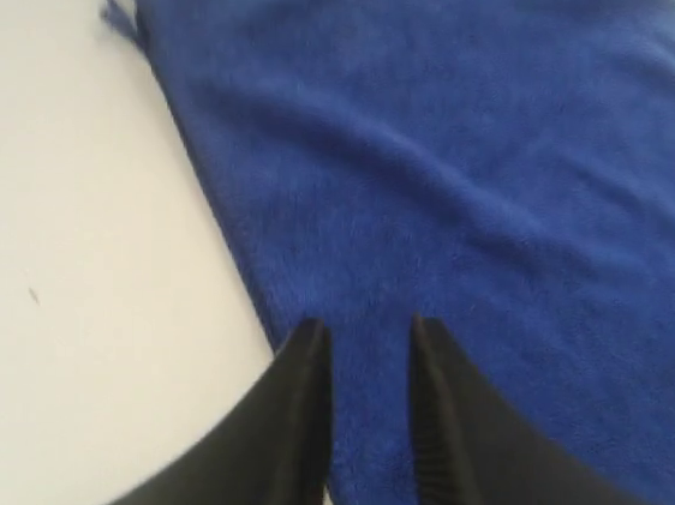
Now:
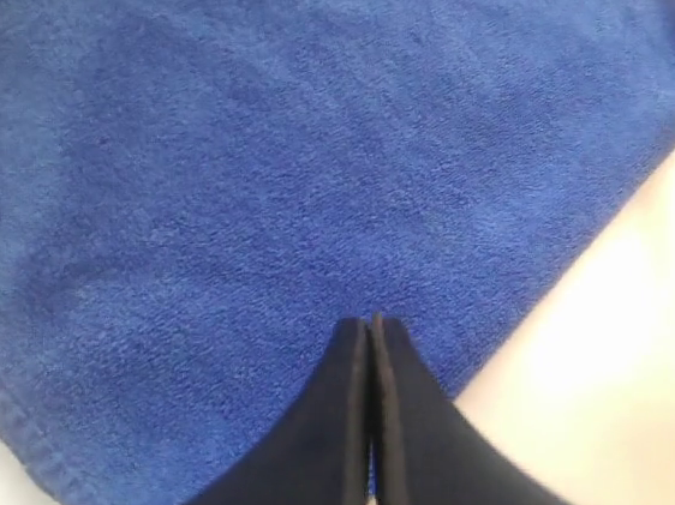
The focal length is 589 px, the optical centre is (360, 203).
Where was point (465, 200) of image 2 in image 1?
out of view
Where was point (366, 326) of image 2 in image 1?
on the gripper
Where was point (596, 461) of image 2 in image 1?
out of view
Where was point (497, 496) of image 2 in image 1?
on the gripper
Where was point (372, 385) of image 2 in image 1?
on the gripper
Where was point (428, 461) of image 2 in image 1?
on the gripper
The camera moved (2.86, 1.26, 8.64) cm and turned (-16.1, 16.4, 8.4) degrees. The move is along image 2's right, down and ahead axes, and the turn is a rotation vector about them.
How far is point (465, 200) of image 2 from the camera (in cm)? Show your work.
Match in image 1: out of view, so can't triangulate
Estimated depth: about 19.6 cm
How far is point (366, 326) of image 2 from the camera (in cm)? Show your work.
Match in image 1: it moves with the camera, so can't triangulate
Estimated depth: about 11.0 cm
